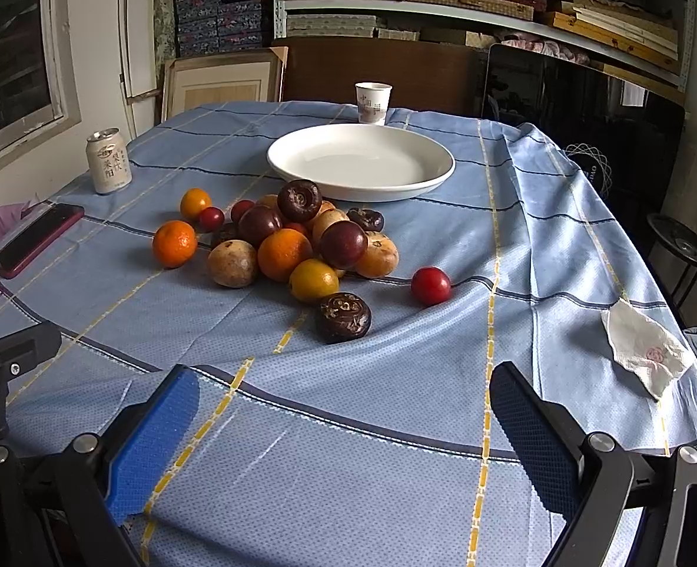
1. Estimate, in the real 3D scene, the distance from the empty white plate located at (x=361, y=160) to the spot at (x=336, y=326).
34.6 centimetres
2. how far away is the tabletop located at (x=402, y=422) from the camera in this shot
20.8 centimetres
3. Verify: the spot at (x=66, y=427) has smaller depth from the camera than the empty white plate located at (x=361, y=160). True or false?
True
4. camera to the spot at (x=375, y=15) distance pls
126.6 centimetres
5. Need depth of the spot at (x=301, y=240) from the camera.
29.8 centimetres
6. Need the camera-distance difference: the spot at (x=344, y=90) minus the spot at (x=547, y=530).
125.8 centimetres
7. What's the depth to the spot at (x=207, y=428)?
18.3 centimetres
